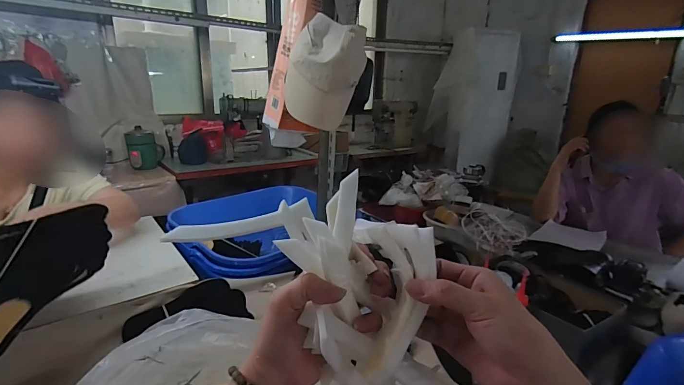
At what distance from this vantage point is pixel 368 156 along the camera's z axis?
272.1cm

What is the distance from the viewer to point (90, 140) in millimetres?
1164

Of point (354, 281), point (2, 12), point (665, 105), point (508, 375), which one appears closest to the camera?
point (508, 375)

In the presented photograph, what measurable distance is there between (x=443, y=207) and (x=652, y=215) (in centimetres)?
77.6

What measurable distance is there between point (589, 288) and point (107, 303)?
3.501ft

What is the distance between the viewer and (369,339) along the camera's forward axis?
0.30m

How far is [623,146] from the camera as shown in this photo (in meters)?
1.28

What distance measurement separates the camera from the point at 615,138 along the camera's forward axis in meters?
1.30

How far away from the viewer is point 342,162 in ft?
8.31

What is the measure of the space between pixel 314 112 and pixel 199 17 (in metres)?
1.57

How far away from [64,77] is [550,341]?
2365mm

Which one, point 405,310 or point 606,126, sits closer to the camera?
point 405,310

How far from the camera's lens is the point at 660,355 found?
62.8 cm

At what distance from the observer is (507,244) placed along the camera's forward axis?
3.437 feet

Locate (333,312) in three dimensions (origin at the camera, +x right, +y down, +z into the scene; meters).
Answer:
(-0.008, 0.102, 0.307)

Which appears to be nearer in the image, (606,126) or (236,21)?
(606,126)

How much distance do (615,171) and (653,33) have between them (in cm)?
144.2

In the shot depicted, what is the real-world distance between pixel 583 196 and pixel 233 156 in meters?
1.80

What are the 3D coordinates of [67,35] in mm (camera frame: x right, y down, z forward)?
(-1437, -821, 1871)

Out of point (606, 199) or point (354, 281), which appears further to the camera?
point (606, 199)

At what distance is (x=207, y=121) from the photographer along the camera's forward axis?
237.5 cm

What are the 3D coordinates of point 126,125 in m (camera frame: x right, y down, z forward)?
(-1.259, -0.388, 2.092)

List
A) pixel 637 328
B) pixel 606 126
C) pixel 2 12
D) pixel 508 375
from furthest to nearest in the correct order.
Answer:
pixel 2 12
pixel 606 126
pixel 637 328
pixel 508 375
